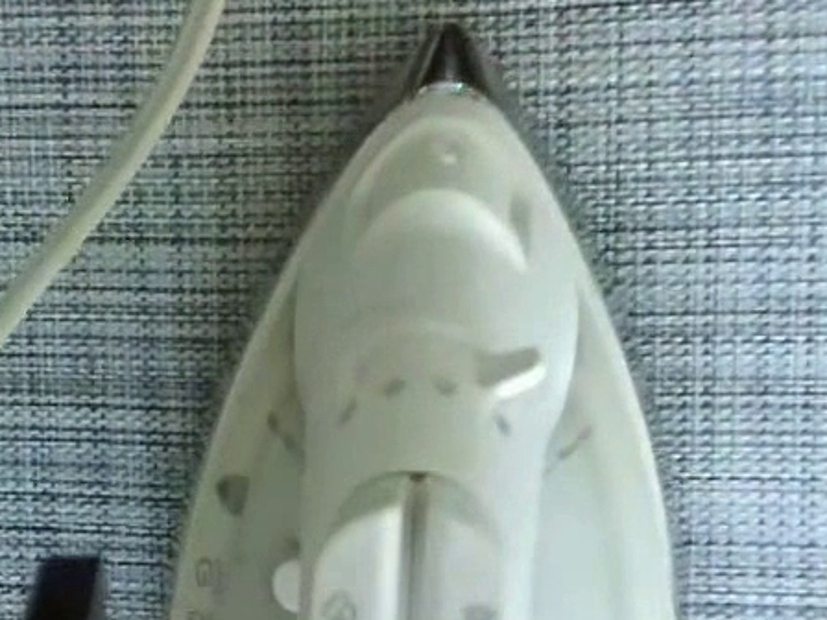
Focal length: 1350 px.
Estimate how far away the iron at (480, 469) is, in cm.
26.6
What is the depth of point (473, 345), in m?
0.24
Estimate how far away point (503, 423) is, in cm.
24.0
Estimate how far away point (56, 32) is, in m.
0.31
